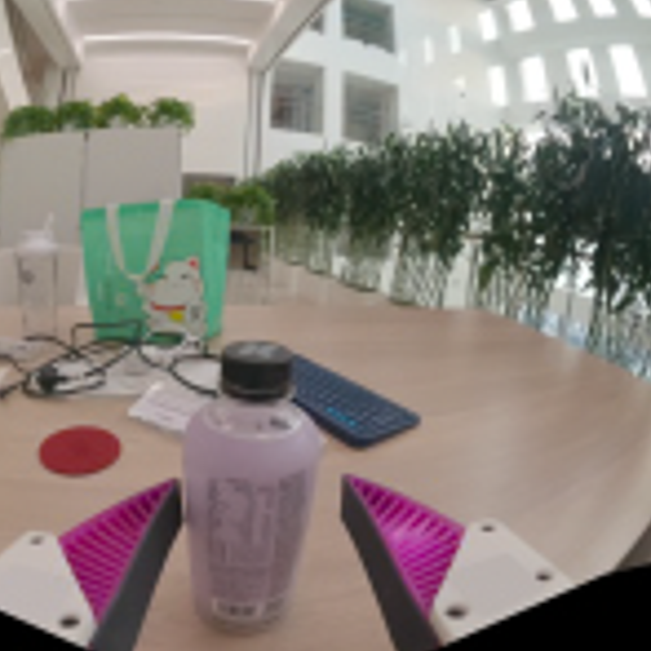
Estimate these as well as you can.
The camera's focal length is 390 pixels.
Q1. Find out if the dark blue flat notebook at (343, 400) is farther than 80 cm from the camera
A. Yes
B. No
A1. B. No

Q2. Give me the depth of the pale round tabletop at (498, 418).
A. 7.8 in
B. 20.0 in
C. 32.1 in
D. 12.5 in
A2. B. 20.0 in

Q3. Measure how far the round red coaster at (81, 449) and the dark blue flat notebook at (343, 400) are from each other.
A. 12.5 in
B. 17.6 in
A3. A. 12.5 in

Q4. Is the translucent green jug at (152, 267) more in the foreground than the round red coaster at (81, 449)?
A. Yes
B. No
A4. B. No

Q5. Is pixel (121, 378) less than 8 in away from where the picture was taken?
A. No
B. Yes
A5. A. No

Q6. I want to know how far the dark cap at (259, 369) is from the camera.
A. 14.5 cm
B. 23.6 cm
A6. A. 14.5 cm

